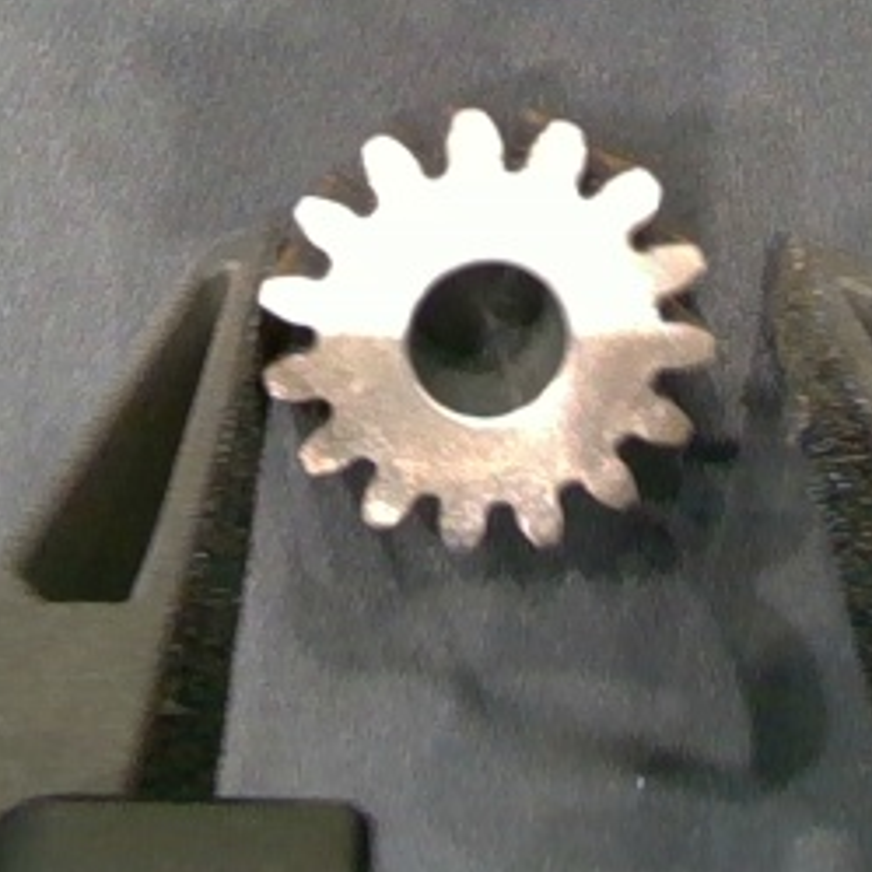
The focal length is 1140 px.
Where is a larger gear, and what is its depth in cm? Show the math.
Pixel: (492, 257)
Edge pixels: (306, 327), (698, 327)
Size in pixels = 698 - 306 = 392 px
Physical size: about 3.8 cm
Distance from the camera = focal length * physical size / size in pixels = 1140 * 3.8 / 392 = 11.1 cm
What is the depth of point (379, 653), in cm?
14.0
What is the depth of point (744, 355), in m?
0.133
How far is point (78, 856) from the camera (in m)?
0.061
